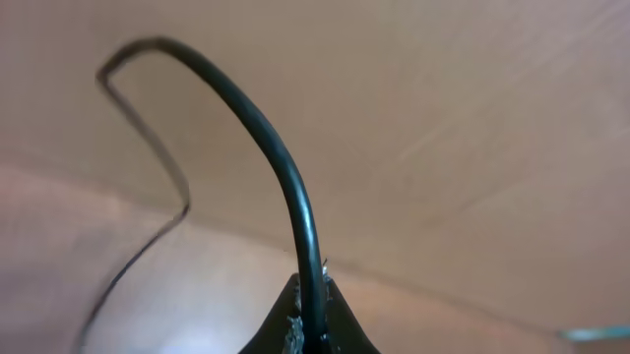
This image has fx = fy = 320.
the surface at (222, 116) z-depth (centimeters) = 30.9
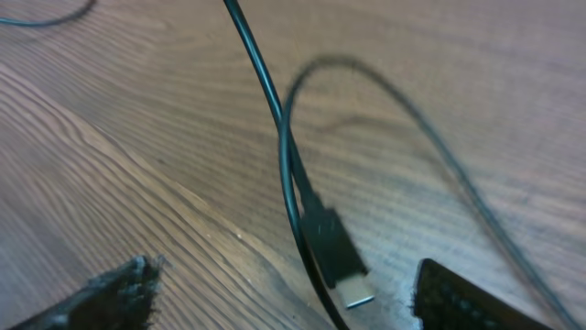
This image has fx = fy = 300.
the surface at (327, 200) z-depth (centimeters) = 18.1
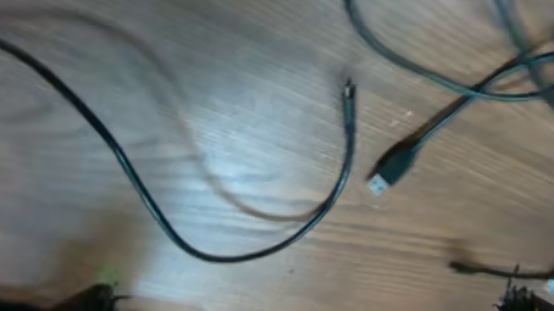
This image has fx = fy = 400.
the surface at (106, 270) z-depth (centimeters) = 33.0
